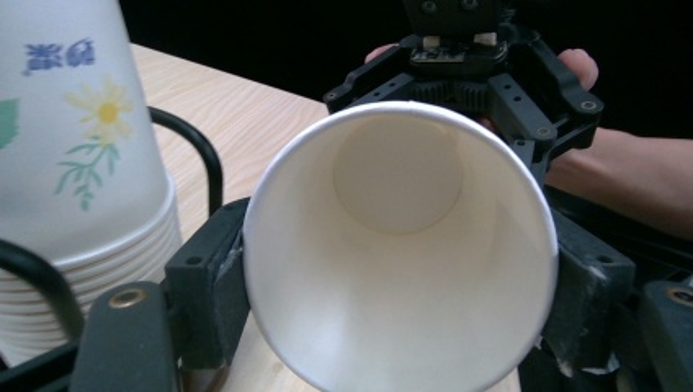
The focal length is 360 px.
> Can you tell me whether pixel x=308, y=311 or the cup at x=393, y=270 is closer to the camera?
pixel x=308, y=311
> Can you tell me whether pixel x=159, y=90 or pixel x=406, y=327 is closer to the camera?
pixel x=406, y=327
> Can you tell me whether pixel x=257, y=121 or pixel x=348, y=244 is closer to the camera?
pixel x=348, y=244
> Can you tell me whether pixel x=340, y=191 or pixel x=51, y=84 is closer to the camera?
pixel x=51, y=84
